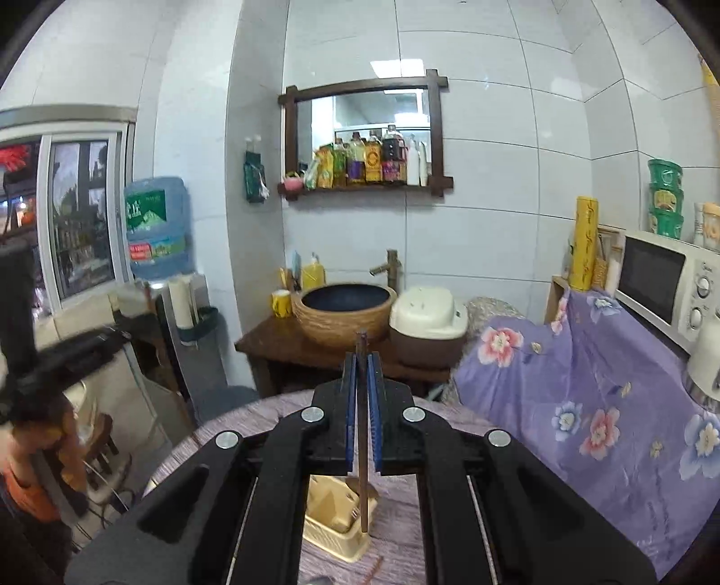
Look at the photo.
Is the surface at 467,175 in excess of 60 inches from the lens? Answer in JSON. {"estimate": false}
Range to the purple flowered cover at 585,396? Report lengths in inches. Answer in JSON. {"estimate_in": 23.9}
which one is more distant the surface at 178,380 or the round table at 401,518
Answer in JSON. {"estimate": "surface at 178,380"}
Looking at this photo, what's the depth of the rice cooker at 428,324? Report lengths in inches. Answer in JSON. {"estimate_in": 29.4}
Depth of the surface at 494,246 from the viewer? Report lengths in inches. Answer in JSON. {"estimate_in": 42.7}
If I'm looking through this camera, how far away is the surface at 213,295? Report lengths in inches. Answer in JSON. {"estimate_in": 40.4}
